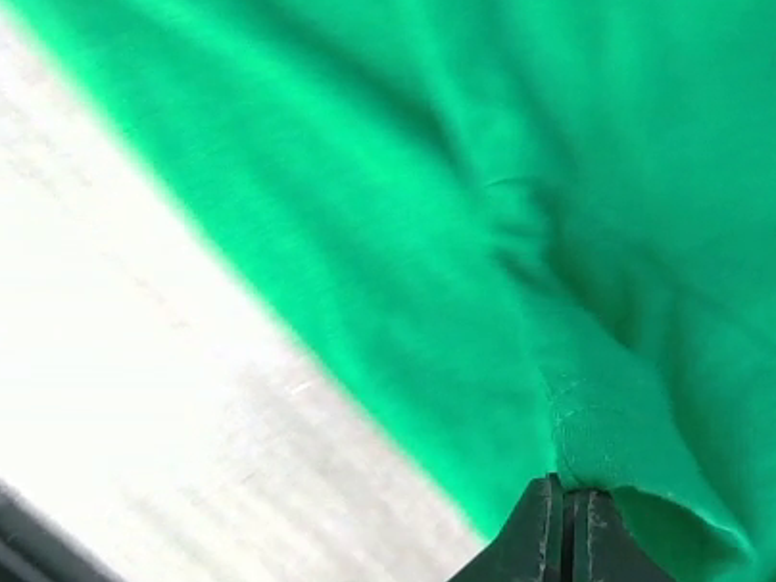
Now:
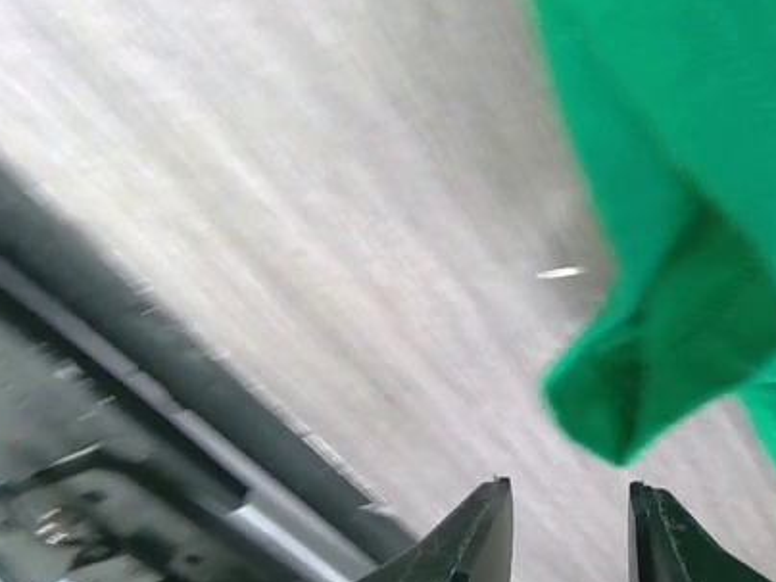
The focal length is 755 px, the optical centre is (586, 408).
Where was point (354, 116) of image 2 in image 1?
[351, 563]
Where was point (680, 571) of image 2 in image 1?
on the gripper
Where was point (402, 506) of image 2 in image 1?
out of view
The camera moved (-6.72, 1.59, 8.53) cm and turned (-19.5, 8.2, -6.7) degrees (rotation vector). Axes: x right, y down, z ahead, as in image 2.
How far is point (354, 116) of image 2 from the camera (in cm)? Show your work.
Same point in image 1: (351, 563)
Lens distortion: small
With the camera's turn undone = (351, 563) rotated by (19.5, -8.2, 6.7) degrees = (225, 268)
Parallax in y = 268 - 116 = 152 px
Pixels from centre = 268 - 408 = -140 px
Depth = (focal length × move down - pixels from centre × move ahead) / parallax = (755 × 1.59 - (-140) × 8.53) / 152 = (1200.45 - (-1194.2)) / 152 = 2394.65 / 152 = 15.8 cm
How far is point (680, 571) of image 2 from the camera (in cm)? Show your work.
Same point in image 1: it moves with the camera, so can't triangulate
Depth by eye ≈ 9.5 cm
